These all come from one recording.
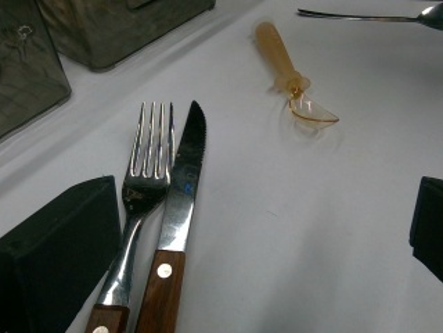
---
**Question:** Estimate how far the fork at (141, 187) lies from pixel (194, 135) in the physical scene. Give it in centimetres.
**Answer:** ~4.6 cm

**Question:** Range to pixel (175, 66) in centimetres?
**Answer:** ~22.8 cm

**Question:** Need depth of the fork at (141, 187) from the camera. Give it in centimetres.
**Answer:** ~15.4 cm

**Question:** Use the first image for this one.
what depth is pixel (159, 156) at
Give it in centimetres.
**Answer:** ~16.9 cm

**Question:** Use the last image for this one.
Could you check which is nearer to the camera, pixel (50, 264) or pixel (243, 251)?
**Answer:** pixel (50, 264)

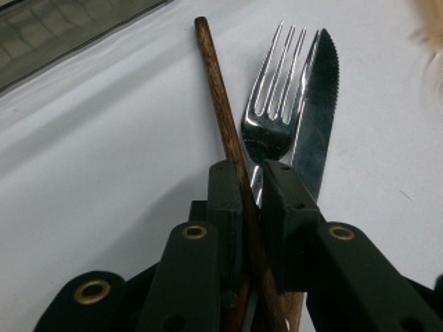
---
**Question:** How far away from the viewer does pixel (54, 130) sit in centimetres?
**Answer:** ~12.1 cm

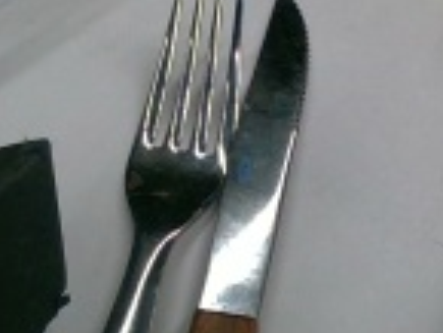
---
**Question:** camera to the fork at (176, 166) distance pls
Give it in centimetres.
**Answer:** ~16.2 cm

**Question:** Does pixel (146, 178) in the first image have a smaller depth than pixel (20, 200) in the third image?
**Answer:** no

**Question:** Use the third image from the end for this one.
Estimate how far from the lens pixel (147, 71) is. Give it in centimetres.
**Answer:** ~22.2 cm

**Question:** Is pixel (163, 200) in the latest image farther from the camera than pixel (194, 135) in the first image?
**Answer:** no

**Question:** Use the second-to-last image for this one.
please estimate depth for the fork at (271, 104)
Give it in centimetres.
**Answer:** ~13.6 cm

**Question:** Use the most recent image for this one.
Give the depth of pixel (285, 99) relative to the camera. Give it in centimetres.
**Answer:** ~17.4 cm

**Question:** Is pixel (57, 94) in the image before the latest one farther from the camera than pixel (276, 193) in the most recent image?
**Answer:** no

